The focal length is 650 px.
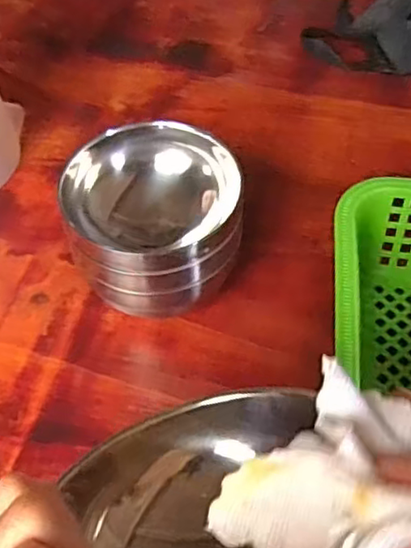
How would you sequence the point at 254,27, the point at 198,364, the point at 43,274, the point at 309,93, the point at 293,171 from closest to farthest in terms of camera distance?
1. the point at 198,364
2. the point at 43,274
3. the point at 293,171
4. the point at 309,93
5. the point at 254,27

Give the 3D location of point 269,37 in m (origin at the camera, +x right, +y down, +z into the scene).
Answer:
(0.073, -0.269, 0.725)

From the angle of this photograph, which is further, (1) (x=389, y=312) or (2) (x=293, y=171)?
(2) (x=293, y=171)

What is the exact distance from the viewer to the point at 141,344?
48.7cm

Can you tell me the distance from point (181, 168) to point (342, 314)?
0.508 ft

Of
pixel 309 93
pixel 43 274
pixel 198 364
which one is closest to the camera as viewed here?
pixel 198 364

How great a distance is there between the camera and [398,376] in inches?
18.42

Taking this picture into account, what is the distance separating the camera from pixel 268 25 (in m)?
0.740

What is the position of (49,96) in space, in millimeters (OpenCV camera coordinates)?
(-166, -189, 674)

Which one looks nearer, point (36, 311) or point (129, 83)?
point (36, 311)

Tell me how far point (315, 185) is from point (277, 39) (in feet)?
0.786

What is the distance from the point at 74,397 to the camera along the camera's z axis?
460mm

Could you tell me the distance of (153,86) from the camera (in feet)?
2.215

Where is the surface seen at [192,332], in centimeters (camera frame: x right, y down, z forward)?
(-1.0, 4.4, 49.4)

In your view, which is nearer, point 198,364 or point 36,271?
point 198,364

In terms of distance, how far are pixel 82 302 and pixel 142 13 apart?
1.400 ft

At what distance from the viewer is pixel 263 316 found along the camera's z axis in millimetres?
509

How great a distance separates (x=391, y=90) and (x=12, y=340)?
44.3cm

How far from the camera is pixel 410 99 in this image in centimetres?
64.8

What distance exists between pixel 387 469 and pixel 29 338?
365 mm

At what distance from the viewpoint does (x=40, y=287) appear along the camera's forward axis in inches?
20.65

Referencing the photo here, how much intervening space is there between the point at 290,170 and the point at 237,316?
0.158 metres

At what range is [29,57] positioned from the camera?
0.716 meters
